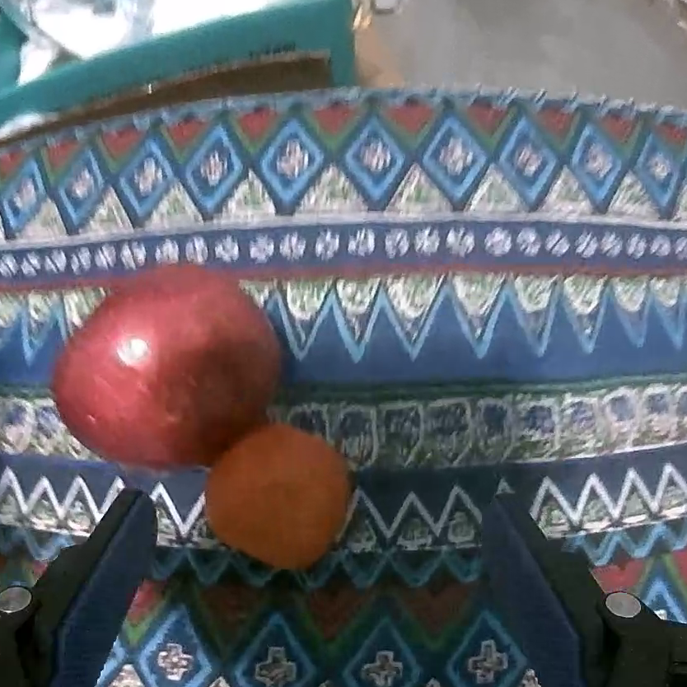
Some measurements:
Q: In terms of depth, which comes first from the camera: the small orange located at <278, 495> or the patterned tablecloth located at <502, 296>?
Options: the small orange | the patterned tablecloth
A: the small orange
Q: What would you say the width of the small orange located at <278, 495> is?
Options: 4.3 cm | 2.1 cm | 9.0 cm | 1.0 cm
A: 4.3 cm
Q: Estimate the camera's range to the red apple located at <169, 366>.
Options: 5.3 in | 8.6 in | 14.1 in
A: 5.3 in
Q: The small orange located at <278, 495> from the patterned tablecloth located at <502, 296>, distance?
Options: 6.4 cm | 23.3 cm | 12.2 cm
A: 12.2 cm
